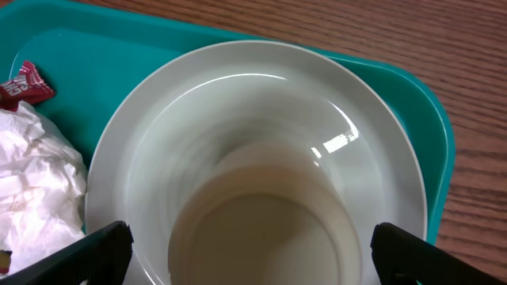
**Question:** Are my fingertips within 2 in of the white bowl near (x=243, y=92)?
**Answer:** no

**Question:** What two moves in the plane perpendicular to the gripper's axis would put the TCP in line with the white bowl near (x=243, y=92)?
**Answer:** left 0.2 in, up 1.3 in

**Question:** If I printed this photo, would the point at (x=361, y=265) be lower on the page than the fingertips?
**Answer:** yes

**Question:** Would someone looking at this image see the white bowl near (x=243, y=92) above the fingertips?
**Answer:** yes

